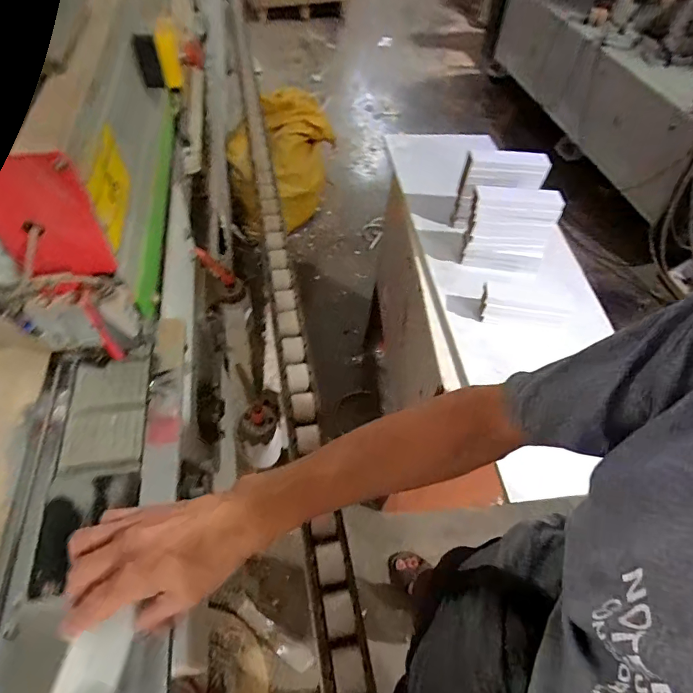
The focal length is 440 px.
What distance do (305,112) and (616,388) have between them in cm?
191.6

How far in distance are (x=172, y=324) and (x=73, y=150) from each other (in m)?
0.237

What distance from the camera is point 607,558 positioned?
0.264 m

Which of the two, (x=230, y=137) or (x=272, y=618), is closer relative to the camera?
(x=272, y=618)

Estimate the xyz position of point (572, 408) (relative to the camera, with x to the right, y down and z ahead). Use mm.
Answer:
(159, 43, 309)

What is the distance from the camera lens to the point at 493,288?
2.551 ft

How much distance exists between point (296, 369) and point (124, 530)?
251 millimetres

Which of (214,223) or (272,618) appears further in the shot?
(214,223)

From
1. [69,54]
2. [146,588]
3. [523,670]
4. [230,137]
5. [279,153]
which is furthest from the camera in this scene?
[279,153]

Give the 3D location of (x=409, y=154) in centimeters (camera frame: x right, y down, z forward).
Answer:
(16.8, -50.9, 116.4)

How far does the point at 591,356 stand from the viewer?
31.1 cm

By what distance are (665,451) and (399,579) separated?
114.9 cm

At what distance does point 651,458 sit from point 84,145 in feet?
1.578

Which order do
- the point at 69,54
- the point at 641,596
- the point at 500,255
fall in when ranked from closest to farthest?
the point at 641,596 → the point at 69,54 → the point at 500,255

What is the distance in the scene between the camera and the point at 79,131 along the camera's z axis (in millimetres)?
372

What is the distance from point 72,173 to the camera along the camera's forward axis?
0.346 m

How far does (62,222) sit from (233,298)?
446 millimetres

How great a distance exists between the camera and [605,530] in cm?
27.4

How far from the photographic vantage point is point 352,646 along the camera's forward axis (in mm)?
373

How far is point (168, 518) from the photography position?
1.080 feet

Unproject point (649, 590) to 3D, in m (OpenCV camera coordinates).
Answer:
(0.153, 0.123, 0.222)

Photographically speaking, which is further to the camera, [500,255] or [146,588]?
[500,255]

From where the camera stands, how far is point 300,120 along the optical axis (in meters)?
1.938
